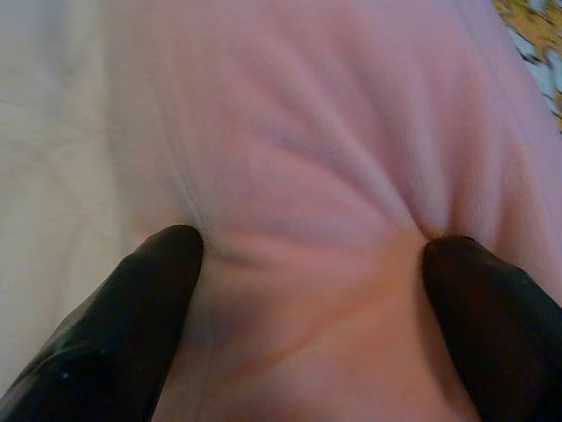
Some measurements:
<question>4 cm: is pixel <337, 303> farther than that from the camera?</question>
<answer>Yes.</answer>
<question>How far from pixel <351, 173> is pixel <459, 127>, in cm?</question>
<answer>3.2 cm.</answer>
<question>how far away is pixel <421, 103> from the camera in this shot
Use cm.</question>
<answer>9.7 cm.</answer>
<question>From where this photo was taken, how far away is pixel <380, 273>, in cm?</question>
<answer>9.3 cm.</answer>
<question>How far is pixel <380, 273> located from pixel <337, 303>, in cm?</question>
<answer>1.5 cm.</answer>
<question>Guess how far pixel <434, 69> is from the lens. Use cm.</question>
<answer>9.3 cm.</answer>
